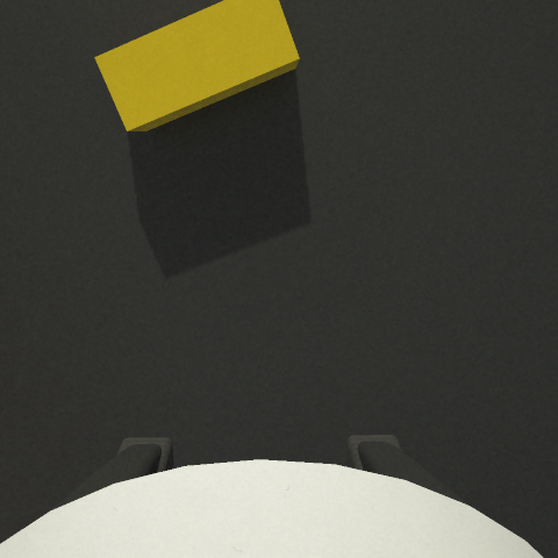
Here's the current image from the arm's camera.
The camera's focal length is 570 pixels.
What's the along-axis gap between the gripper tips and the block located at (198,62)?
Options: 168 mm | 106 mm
106 mm
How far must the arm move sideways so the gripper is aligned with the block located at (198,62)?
left: 20 mm
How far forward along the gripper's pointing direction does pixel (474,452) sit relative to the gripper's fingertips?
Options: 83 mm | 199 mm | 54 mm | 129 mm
129 mm
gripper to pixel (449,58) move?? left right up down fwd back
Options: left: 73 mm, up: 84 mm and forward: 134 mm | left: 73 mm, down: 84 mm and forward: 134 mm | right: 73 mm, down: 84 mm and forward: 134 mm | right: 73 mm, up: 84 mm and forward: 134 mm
right: 73 mm, up: 84 mm and forward: 134 mm
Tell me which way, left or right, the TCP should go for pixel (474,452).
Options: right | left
right
